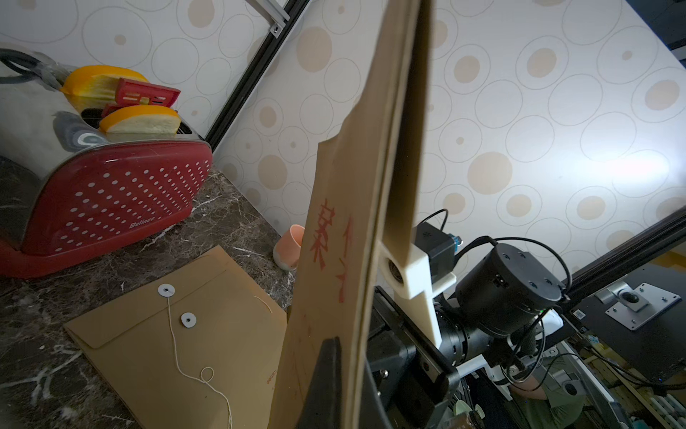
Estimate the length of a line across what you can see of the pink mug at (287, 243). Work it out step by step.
Real span ≈ 11.2 cm
Endpoints: (283, 269), (291, 225)
Span in the image = √((291 - 283)² + (269 - 225)²) = 45 px
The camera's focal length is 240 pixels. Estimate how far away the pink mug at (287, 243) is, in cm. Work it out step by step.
Distance = focal length · real span / span in the image = 240 · 11.2 / 45 = 59.7 cm
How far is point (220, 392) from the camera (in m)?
0.364
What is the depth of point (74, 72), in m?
0.282
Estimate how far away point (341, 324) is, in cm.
8.1
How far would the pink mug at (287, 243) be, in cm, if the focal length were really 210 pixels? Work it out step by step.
Distance = focal length · real span / span in the image = 210 · 11.2 / 45 = 52.3 cm
